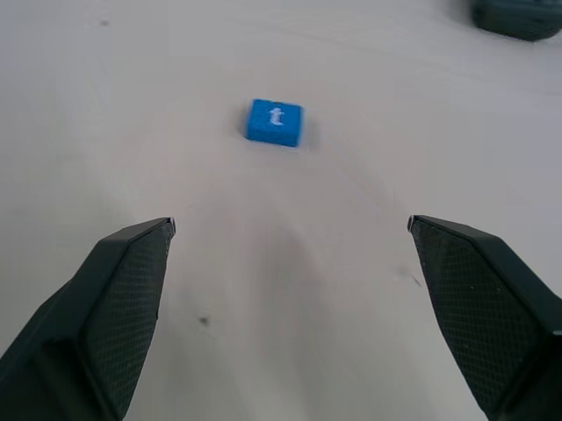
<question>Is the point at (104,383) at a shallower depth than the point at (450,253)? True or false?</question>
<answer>True.</answer>
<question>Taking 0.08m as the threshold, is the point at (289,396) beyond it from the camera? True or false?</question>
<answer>True.</answer>
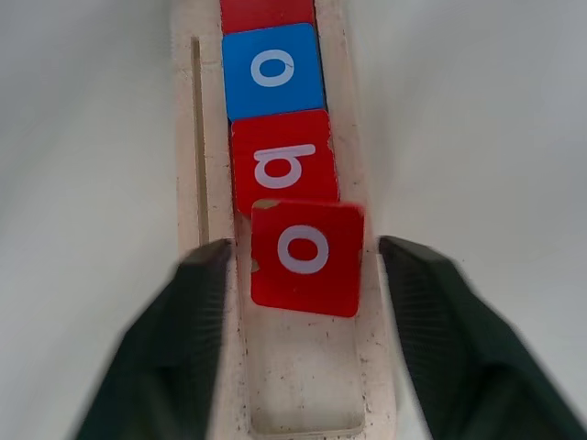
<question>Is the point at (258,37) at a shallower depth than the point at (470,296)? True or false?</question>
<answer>False.</answer>
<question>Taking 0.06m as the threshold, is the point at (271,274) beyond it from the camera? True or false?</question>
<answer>True.</answer>
